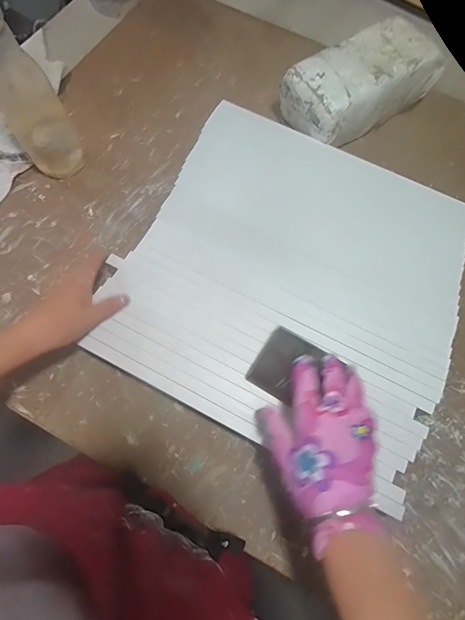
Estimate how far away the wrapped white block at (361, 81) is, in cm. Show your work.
Edge pixels: (285, 122), (436, 44)
Actual size ≈ 27.6 cm
Apparent size = √((436 − 285)² + (122 − 44)²) = 170 px
Focal length ≈ 340 px
Depth = focal length × actual size ÷ apparent size = 340 × 27.6 ÷ 170 = 55.2 cm
